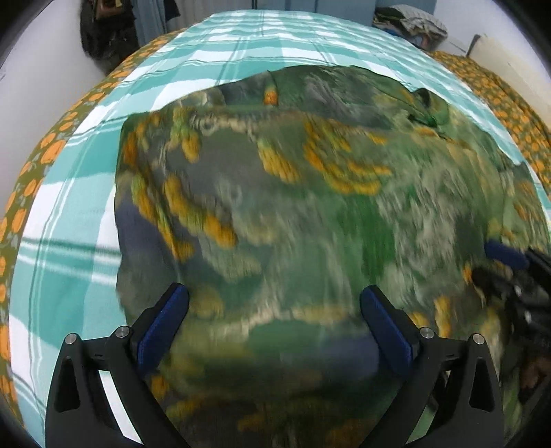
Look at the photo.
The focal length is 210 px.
In this photo, of the point at (366, 295) and the point at (167, 162), the one closer to the camera is the point at (366, 295).
Seen from the camera, the point at (208, 219) lies at a depth of 4.2 in.
Looking at the point at (409, 81) and the point at (215, 372), what sits nearer the lens is the point at (215, 372).
